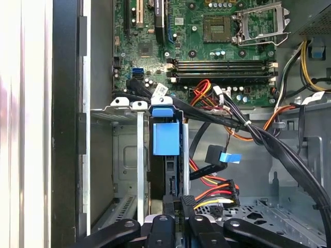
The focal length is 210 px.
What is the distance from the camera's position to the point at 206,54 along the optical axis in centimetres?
31.0

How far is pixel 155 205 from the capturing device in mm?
170

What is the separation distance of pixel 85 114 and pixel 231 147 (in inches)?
9.32

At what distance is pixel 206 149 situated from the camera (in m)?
0.322

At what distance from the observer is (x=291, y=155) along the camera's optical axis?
0.216 metres

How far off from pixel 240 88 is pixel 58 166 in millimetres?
253

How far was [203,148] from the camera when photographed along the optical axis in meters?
0.323

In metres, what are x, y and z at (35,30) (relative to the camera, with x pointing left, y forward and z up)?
(0.212, 0.332, 0.156)

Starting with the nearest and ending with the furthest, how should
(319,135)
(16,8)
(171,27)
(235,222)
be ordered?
(235,222) → (319,135) → (171,27) → (16,8)

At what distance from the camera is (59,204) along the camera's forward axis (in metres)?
0.149

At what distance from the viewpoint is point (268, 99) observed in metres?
0.307

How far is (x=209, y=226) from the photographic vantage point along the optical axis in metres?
0.104

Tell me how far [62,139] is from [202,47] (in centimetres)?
24.6

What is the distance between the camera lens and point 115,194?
1.041 feet

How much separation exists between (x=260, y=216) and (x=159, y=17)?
28.4 cm

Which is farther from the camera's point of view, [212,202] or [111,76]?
[111,76]

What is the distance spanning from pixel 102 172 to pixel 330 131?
0.839ft

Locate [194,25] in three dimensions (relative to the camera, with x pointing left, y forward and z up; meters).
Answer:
(-0.046, 0.312, 0.154)

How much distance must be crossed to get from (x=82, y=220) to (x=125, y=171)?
0.543ft

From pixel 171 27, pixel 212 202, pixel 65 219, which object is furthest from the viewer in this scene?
pixel 171 27

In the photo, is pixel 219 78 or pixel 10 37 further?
pixel 10 37

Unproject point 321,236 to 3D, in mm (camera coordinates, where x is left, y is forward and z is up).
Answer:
(-165, 213, -115)

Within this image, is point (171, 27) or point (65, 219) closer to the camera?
point (65, 219)
